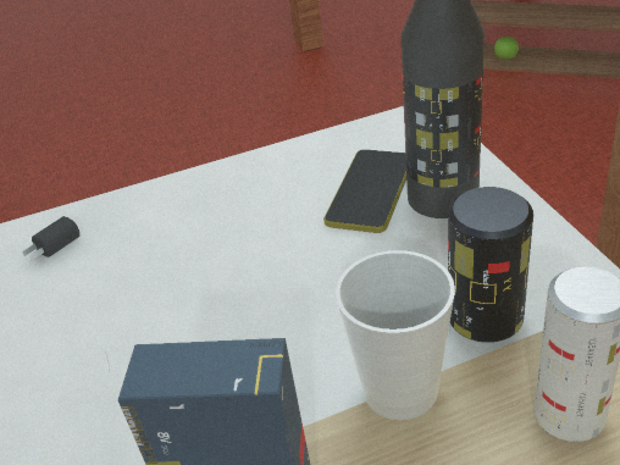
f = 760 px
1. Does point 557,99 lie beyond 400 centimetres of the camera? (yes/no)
no
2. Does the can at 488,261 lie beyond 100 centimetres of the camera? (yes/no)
no
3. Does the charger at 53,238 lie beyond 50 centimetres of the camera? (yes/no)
yes
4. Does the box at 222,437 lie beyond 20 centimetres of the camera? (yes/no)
yes
